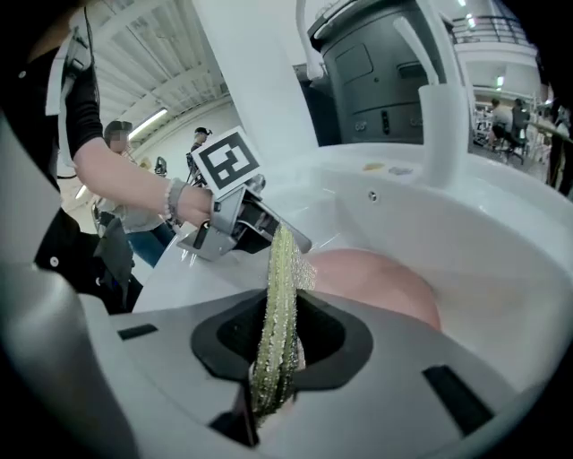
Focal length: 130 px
<question>If I'm looking through this camera, how far away is pixel (313, 179) (centimeters)? Return JSON.</question>
<answer>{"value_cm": 36.7}</answer>
<question>So how far away from us is the plate at (380, 280) in this picture (centimeters)? Return JSON.</question>
<answer>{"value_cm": 18.1}</answer>
<question>Less than 30 centimetres from the camera: is that where pixel (227, 152) is? Return JSON.</question>
<answer>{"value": true}</answer>
<question>Distance, the scrubber at (279, 305) to the plate at (380, 280) (centimeters)? Return JSON.</question>
<answer>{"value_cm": 19.1}</answer>
<question>Which is closer to the camera if you compare the scrubber at (279, 305) and pixel (382, 151)? Return JSON.</question>
<answer>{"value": "scrubber at (279, 305)"}</answer>
<question>Guess how far pixel (302, 298) is from the lens. Report lengths in centimeters. Return JSON.</question>
<answer>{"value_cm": 8.5}</answer>
